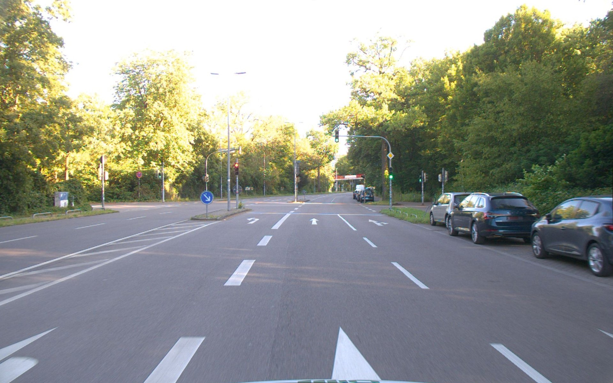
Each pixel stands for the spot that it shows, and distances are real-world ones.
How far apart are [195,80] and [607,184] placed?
4393 cm

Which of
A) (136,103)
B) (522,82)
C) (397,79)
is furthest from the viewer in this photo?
(397,79)

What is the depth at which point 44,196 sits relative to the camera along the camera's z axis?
109ft

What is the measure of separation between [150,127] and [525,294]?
5033cm

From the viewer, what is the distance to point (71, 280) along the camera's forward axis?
8.60m

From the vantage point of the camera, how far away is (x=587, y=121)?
33.7 metres

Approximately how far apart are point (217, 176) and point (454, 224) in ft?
191

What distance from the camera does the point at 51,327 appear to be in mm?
5770

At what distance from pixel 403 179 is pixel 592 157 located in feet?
156

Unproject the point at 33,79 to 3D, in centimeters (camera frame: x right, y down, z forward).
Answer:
(-1417, -531, 2630)

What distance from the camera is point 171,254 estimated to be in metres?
12.2

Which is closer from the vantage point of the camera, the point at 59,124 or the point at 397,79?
the point at 59,124

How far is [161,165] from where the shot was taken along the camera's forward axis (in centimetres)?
6093

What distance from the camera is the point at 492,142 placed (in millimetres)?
32250

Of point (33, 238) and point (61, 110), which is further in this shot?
point (61, 110)

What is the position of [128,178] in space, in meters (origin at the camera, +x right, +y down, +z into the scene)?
(-18.91, -0.95, 53.21)

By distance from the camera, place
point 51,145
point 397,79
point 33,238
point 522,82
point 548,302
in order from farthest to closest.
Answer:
point 397,79 > point 522,82 > point 51,145 > point 33,238 > point 548,302

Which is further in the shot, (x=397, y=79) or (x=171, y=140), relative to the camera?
(x=397, y=79)

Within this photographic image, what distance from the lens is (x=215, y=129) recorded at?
77.1 meters

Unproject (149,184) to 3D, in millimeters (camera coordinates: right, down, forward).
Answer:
(-17136, -396, 54692)

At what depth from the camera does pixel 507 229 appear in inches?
579

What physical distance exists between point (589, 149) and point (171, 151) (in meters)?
42.3

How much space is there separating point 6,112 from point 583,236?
26986 millimetres
